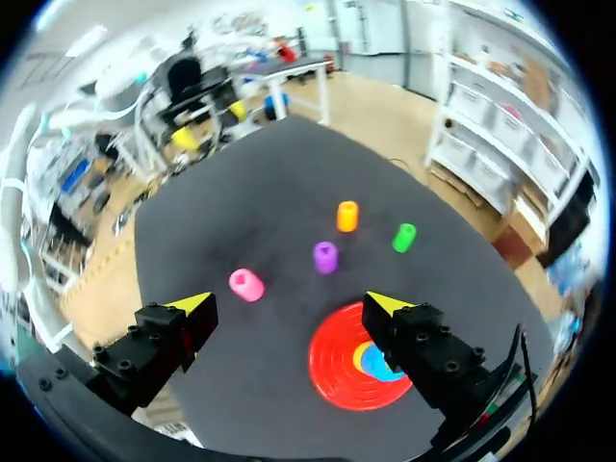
I want to know how far the point at (188, 200) is from the camera. [centimeters] No need to be exact. Spell it out. Forty-nine centimetres
Is the point at (447, 287) or is the point at (319, 167) the farther one from the camera? The point at (319, 167)
what is distance of the point at (405, 68) to the camera
[centimeters] No need to be exact. Spell it out. Two hundred twenty-eight centimetres
depth of the point at (186, 267)
[centimeters] No need to be exact. Spell it out. Thirty-seven centimetres
Camera distance of the point at (219, 357) in centimeters? No need to be exact. Spell it out. Twenty-seven centimetres
For this image, determine the depth of the point at (173, 280). [centimeters] No need to be exact. Spell it out. Thirty-six centimetres
Estimate how far the point at (219, 357) lies from the point at (405, 68) in the physical scene. [centimeters] No need to be exact. Spell it out. Four hundred centimetres
Checking: how far is the point at (319, 167) from the point at (188, 200) in centimeters? No need to be exact. Spell it out. Thirty-five centimetres
